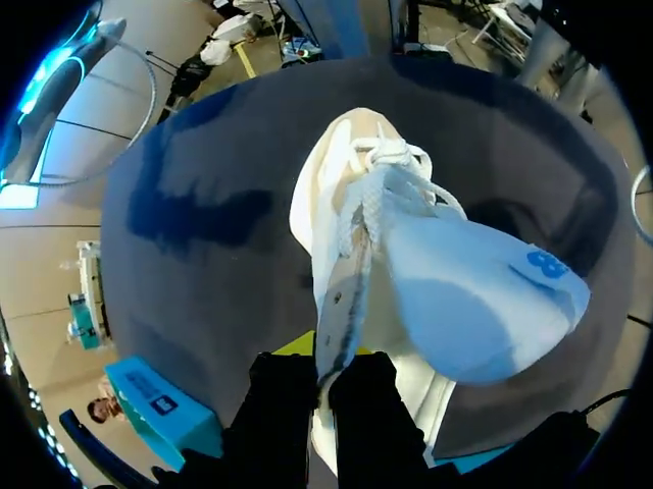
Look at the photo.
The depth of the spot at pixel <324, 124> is 238 millimetres.
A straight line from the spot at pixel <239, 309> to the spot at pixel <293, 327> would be 85 millimetres long.
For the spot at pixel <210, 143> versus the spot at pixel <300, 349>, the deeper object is the spot at pixel <210, 143>.
